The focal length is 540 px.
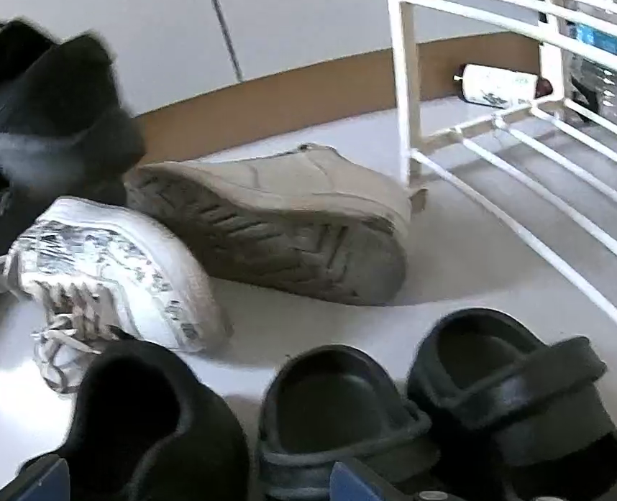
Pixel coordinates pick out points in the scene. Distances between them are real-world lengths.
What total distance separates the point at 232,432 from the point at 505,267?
28.9 cm

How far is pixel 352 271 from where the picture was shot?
0.44 m

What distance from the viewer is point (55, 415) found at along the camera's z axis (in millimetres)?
410

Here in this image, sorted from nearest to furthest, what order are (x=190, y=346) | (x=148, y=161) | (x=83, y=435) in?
(x=83, y=435) < (x=190, y=346) < (x=148, y=161)

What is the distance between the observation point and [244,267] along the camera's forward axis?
489 millimetres

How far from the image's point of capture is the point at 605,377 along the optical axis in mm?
356

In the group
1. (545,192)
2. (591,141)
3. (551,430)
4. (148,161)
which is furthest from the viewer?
(148,161)

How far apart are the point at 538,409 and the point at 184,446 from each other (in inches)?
7.04

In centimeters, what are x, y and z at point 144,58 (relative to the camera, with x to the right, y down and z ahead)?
(-19.7, -25.3, 63.3)

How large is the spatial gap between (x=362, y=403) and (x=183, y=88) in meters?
0.50

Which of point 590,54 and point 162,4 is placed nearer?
point 590,54

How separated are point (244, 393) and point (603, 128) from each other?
0.57 meters

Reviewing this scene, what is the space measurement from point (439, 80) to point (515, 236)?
0.34 meters

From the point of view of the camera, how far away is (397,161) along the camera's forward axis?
2.096 ft

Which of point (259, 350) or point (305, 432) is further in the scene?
point (259, 350)

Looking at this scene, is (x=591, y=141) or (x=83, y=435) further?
(x=591, y=141)

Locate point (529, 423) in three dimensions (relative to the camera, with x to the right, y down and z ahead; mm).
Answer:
(109, 76, 231)

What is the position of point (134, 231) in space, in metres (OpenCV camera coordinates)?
(-0.137, -0.017, 0.410)

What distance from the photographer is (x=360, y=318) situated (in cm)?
44.6

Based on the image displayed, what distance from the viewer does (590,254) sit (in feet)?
1.51

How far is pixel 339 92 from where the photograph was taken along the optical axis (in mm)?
725

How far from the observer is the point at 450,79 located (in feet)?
2.45

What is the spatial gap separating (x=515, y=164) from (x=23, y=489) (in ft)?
1.98
